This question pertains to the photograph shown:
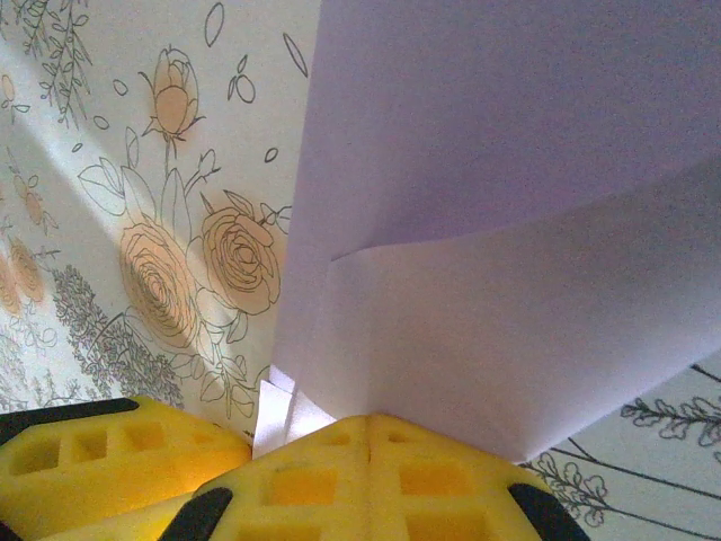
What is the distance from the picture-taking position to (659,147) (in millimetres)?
49

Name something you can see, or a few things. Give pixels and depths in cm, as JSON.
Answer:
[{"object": "paper", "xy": [507, 203], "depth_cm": 6.0}]

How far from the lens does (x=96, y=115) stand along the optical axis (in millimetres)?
119

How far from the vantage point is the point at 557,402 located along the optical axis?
2.51 inches

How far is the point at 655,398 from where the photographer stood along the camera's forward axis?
0.197 feet

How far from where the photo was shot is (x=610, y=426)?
65 millimetres

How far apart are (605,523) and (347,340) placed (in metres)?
0.05

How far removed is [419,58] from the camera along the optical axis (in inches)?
2.43

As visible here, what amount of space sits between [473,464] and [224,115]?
0.266 ft

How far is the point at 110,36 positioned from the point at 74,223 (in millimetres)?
70

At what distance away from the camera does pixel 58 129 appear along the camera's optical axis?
13.4 centimetres

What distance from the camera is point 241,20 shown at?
81 mm

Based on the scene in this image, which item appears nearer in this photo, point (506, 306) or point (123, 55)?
point (506, 306)

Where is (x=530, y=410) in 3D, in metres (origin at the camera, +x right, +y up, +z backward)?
(0.025, -0.021, -0.067)

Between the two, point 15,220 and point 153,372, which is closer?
point 153,372

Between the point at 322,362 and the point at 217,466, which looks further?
the point at 217,466

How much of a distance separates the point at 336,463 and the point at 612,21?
0.231 ft

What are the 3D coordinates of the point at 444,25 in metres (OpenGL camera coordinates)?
(0.011, 0.032, -0.058)
